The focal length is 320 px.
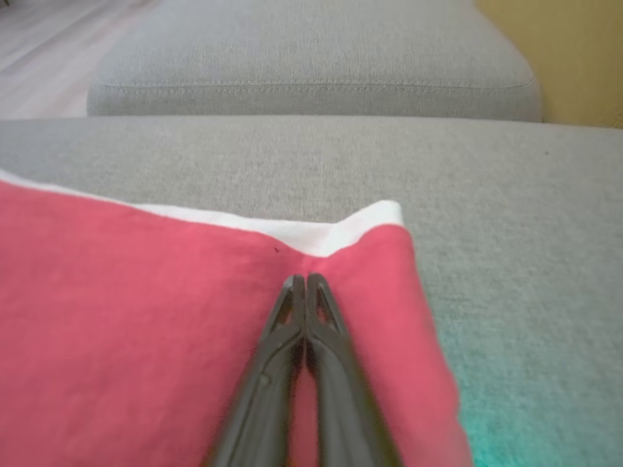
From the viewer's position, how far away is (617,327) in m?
0.107

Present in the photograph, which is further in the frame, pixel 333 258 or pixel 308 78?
pixel 308 78

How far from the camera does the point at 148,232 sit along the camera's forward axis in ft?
0.394

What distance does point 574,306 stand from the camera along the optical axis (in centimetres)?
11.2

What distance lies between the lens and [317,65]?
0.363 meters

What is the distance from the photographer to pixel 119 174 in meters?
0.164

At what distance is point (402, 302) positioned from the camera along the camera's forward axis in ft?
0.299

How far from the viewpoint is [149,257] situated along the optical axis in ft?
0.358

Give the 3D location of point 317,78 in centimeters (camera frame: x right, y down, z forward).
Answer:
(0.6, -16.7, 35.9)

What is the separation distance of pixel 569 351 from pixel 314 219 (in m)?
0.100

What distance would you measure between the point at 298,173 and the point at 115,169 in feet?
0.317

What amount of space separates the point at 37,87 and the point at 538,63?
1.537 meters

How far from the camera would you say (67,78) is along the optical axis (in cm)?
121.1

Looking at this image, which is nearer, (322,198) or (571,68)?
(322,198)

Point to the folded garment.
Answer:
(80,312)

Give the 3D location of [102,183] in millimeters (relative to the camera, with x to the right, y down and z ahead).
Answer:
(-104, -25, 158)

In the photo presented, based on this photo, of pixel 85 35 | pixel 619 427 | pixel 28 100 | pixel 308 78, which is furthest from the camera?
pixel 85 35

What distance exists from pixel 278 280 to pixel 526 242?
10.4cm
